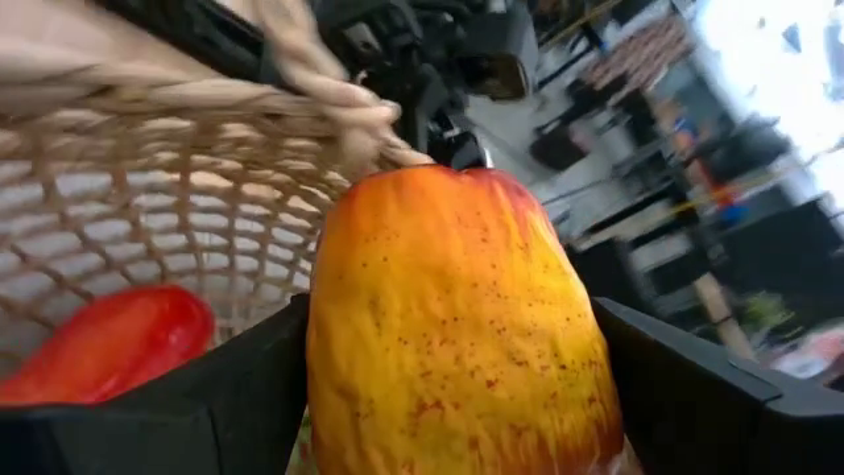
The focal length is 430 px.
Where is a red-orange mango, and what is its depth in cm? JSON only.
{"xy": [454, 329], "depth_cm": 7.8}
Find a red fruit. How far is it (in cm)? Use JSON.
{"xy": [107, 346], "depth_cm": 18.5}
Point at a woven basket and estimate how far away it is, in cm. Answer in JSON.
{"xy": [157, 198], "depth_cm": 22.0}
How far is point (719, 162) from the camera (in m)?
2.747
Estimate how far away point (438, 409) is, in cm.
7.4
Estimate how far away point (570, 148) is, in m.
3.904
